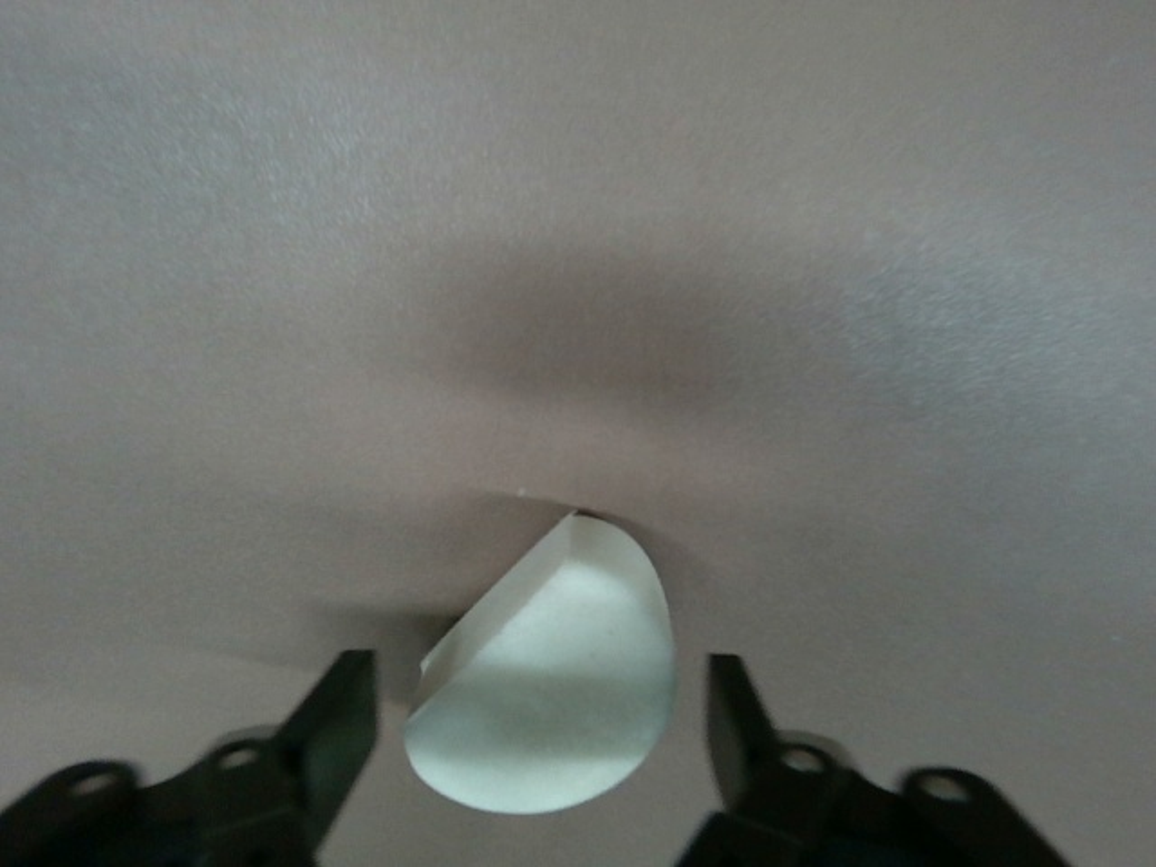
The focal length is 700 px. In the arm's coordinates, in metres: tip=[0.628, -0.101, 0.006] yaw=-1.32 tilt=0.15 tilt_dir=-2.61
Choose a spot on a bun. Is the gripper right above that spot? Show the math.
Bun: pixel (542, 698)
Going straight down, the gripper lands at: (539, 705)
Error right in the picture ≈ 0.002 m
Error up in the picture ≈ 0.015 m
Picture right, in the arm's axes = (cos(yaw), sin(yaw)) = (cos(-1.32), sin(-1.32)) = (0.248, -0.969)
Picture up, in the arm's axes = (-sin(yaw), cos(yaw)) = (0.969, 0.248)
Move = error right * picture right + error up * picture up = 0.002 * (0.248, -0.969) + 0.015 * (0.969, 0.248) = (0.015, 0.002) m
Goal = tip + move = (0.628, -0.101) + (0.015, 0.002) = (0.643, -0.099) m
Distance to move = sqrt(0.015^2 + 0.002^2) = 0.015 m
Lined up (within 0.02 m)? 0.015 < 0.02, so yes
